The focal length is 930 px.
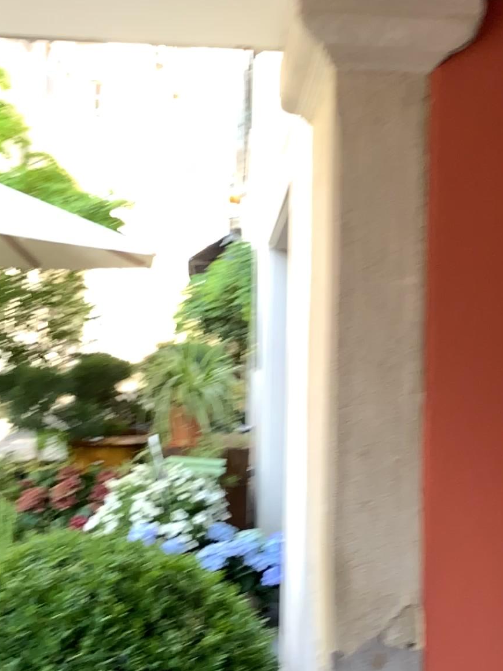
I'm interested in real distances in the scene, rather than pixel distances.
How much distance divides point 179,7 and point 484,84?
2.02ft

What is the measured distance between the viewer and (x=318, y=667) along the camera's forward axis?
5.78 ft

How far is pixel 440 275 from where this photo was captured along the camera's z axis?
5.82 ft

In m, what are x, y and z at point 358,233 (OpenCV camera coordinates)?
(0.20, -0.20, 1.77)

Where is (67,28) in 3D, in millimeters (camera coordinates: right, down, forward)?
(-377, -629, 1946)

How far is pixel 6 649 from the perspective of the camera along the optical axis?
77.1 inches

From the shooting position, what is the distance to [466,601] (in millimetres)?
1756

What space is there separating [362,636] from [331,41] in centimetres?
112

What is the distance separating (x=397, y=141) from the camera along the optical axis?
1.78 metres

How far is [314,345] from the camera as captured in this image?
1.79 m

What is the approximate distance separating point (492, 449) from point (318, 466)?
34cm

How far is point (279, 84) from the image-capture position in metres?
2.14

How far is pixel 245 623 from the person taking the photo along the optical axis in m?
2.19

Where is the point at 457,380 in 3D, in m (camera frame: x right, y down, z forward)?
(0.40, 0.09, 1.77)

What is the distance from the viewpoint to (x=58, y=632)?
1985 mm
